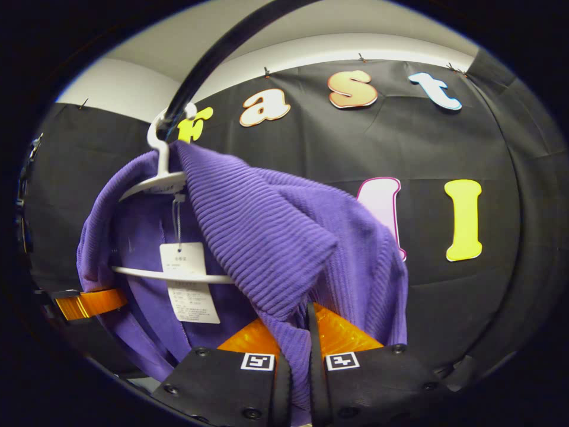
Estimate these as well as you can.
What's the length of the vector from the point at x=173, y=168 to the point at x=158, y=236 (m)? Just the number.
0.072
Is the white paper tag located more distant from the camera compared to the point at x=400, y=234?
No
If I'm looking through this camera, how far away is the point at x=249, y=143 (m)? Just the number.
0.666
